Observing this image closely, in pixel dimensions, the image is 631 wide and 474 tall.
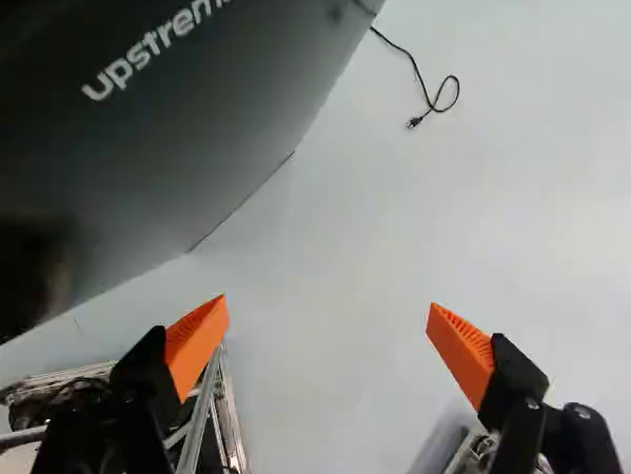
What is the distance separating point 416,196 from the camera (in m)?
0.987

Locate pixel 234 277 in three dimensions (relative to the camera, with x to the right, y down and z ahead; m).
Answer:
(-0.268, 0.138, 0.851)

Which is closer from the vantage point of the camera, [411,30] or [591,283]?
[411,30]

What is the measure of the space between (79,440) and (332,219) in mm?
856

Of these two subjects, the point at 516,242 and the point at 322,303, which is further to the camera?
the point at 516,242

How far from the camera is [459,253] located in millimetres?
1051

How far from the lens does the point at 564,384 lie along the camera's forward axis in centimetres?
127.0

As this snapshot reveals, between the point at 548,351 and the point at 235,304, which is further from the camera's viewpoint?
the point at 548,351

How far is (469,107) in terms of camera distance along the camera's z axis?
1.010 metres

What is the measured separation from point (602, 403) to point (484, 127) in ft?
6.273

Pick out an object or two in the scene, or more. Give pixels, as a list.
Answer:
- power cable [434,103]

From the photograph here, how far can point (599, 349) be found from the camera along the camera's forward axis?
1321 millimetres

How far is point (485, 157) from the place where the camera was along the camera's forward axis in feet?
3.421

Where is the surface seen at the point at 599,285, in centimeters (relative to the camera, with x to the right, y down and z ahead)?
(159.8, 27.2, 127.2)

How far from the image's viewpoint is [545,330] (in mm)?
1200

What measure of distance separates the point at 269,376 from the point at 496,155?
128.8 centimetres

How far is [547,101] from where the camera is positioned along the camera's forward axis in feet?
3.628

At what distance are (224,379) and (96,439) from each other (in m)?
0.827
